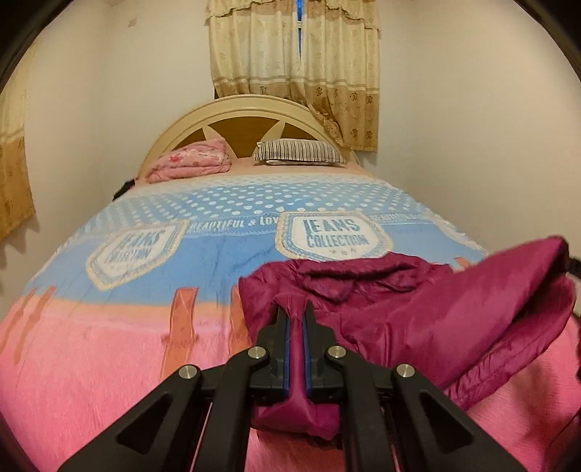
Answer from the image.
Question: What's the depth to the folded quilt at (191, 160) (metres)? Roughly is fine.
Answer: The z-distance from the camera to the folded quilt at (191, 160) is 1.2 m.

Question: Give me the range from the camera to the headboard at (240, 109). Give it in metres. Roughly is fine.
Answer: From the lens, the headboard at (240, 109) is about 1.5 m away.

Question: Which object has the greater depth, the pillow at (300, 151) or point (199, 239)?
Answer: When the pillow at (300, 151) and point (199, 239) are compared by camera distance, the farther is the pillow at (300, 151).

